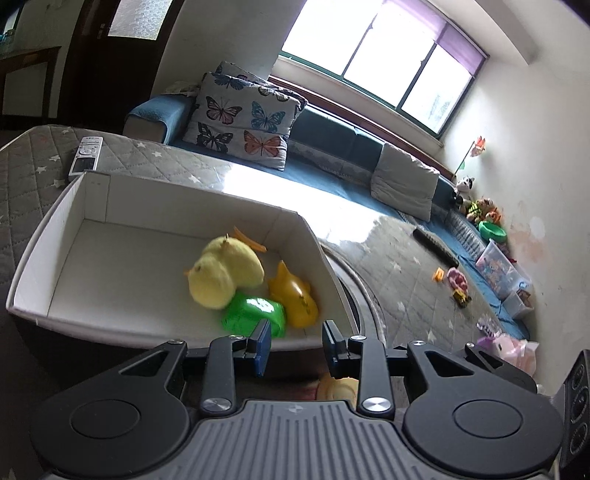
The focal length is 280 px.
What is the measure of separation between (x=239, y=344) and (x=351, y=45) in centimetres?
294.5

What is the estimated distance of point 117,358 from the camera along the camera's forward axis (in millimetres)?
149

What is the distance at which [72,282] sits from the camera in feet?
0.67

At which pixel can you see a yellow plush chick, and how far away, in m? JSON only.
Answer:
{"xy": [225, 273], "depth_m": 0.250}

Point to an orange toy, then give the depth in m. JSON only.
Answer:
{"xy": [295, 295], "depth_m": 0.286}

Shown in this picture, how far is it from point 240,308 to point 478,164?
2857 millimetres

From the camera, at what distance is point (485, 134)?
82.13 inches

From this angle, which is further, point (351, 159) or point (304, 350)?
point (351, 159)

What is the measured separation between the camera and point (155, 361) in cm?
8.4

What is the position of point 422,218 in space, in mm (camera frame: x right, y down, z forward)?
(1036, -339, 2091)

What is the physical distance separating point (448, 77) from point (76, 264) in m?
3.47

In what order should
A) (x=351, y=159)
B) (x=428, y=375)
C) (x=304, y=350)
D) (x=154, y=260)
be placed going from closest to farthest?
(x=428, y=375) < (x=304, y=350) < (x=154, y=260) < (x=351, y=159)

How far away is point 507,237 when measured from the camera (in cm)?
184.1

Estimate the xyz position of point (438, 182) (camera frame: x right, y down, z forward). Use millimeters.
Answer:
(1249, -688, 2143)

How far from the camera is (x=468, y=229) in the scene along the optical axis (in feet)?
6.62

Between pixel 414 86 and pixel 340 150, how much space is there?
1.48 meters

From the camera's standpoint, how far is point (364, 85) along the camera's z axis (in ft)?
7.67

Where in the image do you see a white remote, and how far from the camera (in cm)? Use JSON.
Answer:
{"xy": [85, 158], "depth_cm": 33.2}

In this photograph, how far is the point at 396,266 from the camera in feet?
1.73

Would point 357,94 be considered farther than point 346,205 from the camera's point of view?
Yes

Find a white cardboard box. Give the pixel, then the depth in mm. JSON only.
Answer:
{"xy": [177, 192], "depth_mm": 285}

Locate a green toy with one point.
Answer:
[254, 314]
